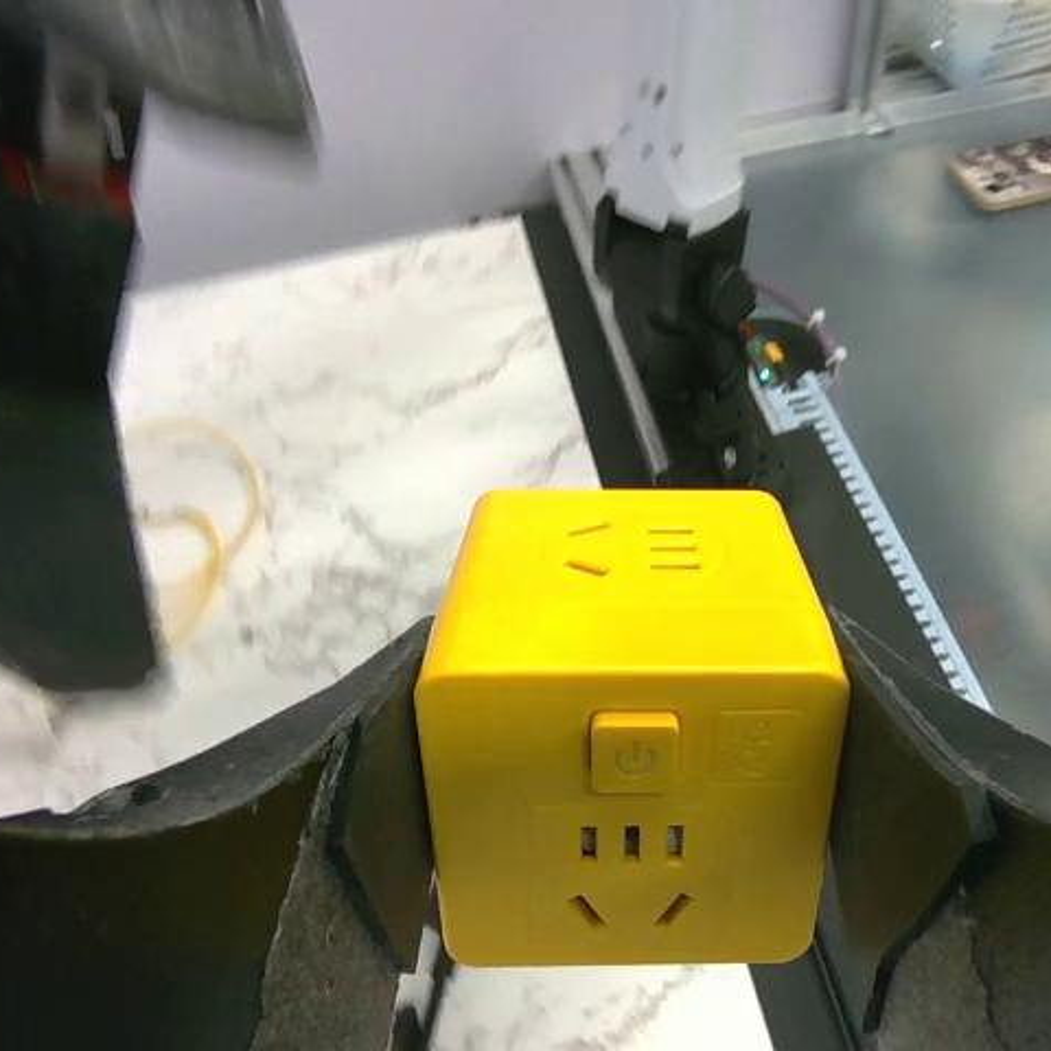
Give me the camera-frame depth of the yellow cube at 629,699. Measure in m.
0.112m
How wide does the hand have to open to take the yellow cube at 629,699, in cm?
5.7cm
